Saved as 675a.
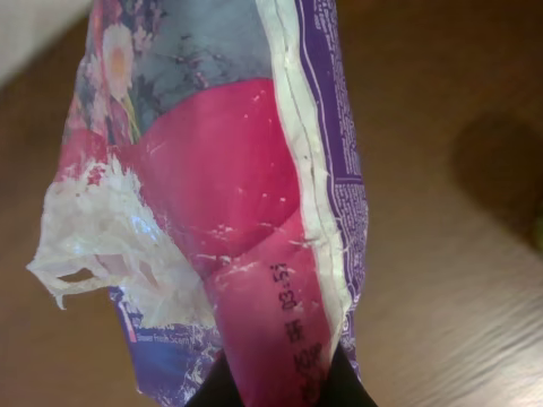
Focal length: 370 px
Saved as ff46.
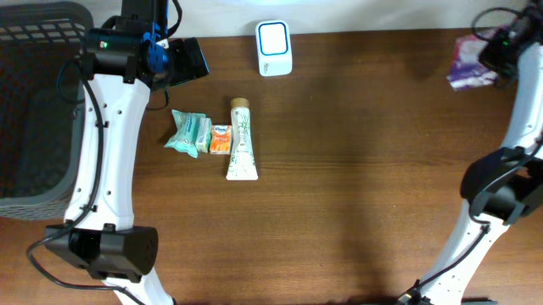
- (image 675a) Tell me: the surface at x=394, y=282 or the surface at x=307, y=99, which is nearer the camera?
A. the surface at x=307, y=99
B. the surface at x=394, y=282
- A
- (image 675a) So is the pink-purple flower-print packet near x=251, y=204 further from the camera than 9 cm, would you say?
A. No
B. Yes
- A
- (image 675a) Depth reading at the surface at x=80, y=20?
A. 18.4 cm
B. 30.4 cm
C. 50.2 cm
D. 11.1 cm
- B
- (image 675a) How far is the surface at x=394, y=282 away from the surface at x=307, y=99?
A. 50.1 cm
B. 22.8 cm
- B
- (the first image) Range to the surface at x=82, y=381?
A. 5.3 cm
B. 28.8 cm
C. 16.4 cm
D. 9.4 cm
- B
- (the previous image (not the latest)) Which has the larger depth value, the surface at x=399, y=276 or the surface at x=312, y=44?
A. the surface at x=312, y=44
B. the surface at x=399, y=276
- B
